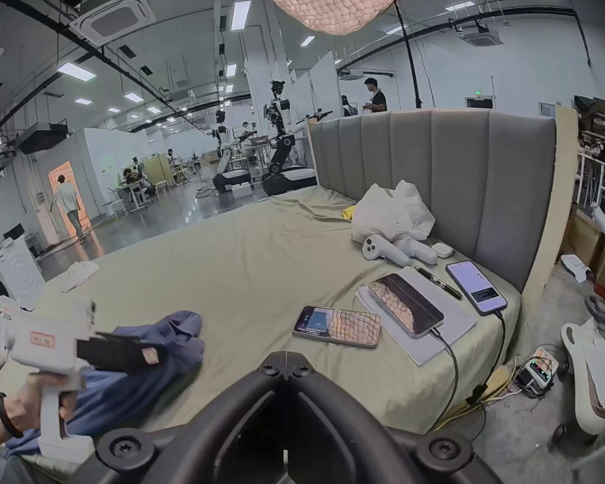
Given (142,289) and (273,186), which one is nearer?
(142,289)

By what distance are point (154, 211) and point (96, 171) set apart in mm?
3088

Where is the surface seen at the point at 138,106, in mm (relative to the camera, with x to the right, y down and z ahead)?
(-5205, -4528, 5404)

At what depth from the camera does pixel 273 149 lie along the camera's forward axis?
110.03 inches

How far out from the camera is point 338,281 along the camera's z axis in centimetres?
52.1

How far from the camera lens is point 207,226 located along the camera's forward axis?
102.5cm

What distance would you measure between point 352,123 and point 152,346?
0.898 metres

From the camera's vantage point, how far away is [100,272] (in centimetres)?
80.3

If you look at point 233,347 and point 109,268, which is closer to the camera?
point 233,347

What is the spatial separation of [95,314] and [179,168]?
7.072 metres

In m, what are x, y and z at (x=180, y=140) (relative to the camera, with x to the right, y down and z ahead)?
(-3.882, -3.342, 6.328)

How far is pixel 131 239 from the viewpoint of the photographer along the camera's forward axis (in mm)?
3058

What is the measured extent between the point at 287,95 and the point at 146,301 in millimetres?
2899

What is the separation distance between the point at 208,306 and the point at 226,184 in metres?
3.897

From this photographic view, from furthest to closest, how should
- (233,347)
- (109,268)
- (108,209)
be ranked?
1. (108,209)
2. (109,268)
3. (233,347)

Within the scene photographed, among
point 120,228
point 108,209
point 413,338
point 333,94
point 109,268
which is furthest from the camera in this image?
point 108,209

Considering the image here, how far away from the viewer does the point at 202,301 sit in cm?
52.1

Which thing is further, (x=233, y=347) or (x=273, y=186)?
(x=273, y=186)

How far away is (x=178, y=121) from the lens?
6.238 meters

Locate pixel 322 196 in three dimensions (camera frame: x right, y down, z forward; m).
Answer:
(0.096, -0.213, 1.076)

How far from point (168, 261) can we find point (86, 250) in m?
4.460

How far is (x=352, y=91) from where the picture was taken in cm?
763.7

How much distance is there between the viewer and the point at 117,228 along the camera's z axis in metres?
3.978
